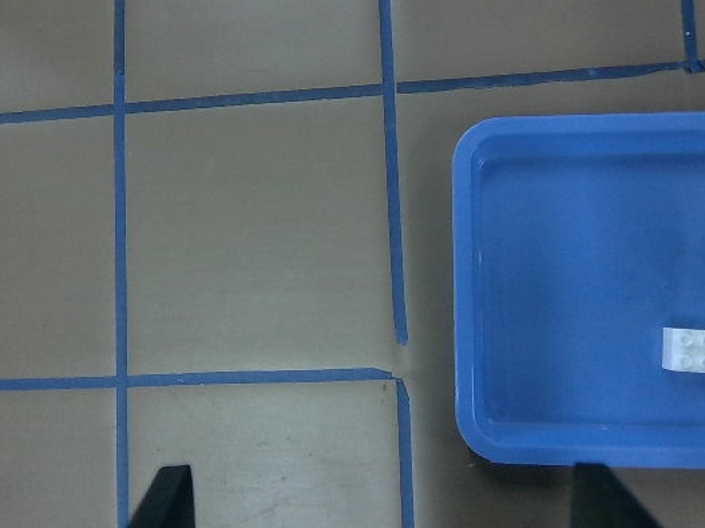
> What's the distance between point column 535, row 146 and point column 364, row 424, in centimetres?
A straight line from point column 535, row 146 to point column 364, row 424 would be 26.7 centimetres long.
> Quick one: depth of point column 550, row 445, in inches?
Measured from the camera, point column 550, row 445 is 18.7 inches away.
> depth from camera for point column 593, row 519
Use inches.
Seen from the camera, point column 593, row 519 lies at a depth of 5.3 inches.
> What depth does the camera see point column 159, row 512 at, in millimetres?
The estimated depth of point column 159, row 512 from the camera is 122 millimetres.
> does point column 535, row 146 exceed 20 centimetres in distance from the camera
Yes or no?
Yes.
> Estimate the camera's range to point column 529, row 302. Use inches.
The depth of point column 529, row 302 is 19.9 inches.
